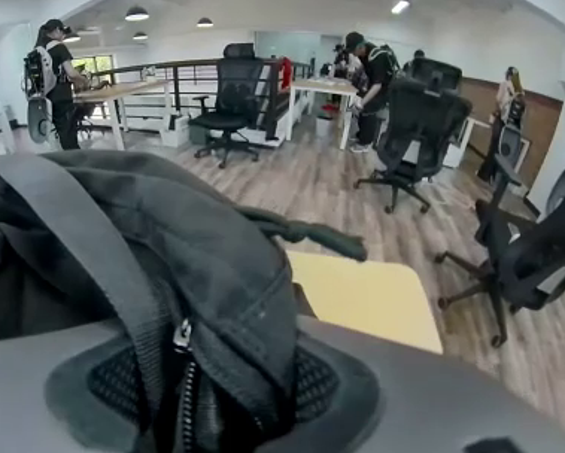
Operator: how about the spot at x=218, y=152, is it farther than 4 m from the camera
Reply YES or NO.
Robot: NO.
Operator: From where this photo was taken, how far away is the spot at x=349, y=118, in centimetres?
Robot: 264.1 cm.
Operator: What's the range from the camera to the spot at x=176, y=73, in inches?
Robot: 87.4 in.
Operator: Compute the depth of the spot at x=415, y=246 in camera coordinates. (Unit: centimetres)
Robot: 160.8 cm.
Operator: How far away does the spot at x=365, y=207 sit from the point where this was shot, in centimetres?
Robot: 188.2 cm.
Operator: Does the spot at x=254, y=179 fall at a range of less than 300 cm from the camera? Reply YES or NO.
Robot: YES.
